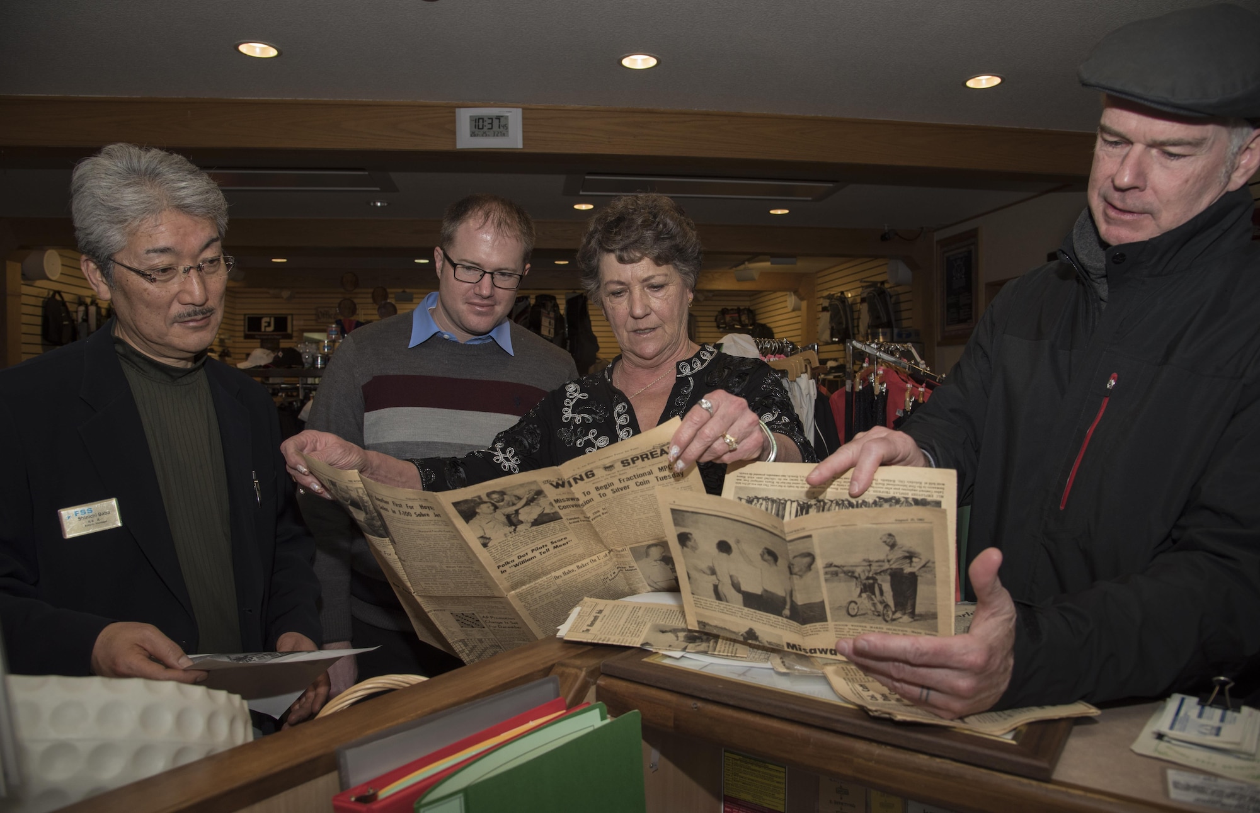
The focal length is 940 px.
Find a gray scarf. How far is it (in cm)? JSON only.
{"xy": [1091, 252], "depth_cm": 95.9}
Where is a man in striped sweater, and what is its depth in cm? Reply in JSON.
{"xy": [426, 414], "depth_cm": 151.0}
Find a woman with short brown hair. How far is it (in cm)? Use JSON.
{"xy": [627, 388], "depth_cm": 133.2}
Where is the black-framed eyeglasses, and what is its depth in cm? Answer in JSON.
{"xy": [183, 271], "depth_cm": 113.6}
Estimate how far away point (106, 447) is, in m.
1.093
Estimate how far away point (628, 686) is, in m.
0.803
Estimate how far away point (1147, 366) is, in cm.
89.5
